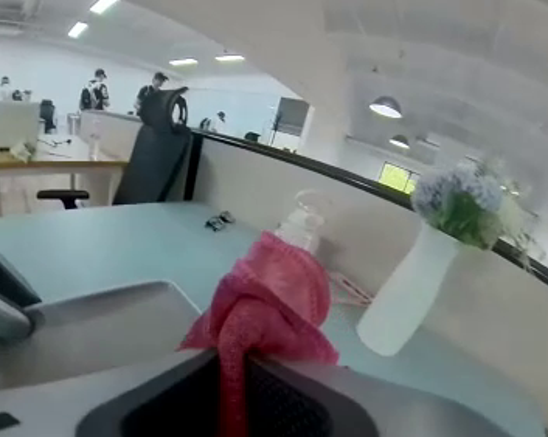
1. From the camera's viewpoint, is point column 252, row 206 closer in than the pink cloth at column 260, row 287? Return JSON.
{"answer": false}
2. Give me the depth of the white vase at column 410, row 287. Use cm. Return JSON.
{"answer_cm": 35.4}
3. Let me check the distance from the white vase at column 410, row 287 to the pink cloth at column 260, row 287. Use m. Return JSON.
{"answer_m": 0.351}
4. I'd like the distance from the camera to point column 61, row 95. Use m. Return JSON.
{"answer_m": 3.353}
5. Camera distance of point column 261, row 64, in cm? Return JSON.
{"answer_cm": 337.0}
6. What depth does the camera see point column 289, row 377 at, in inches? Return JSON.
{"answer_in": 2.9}
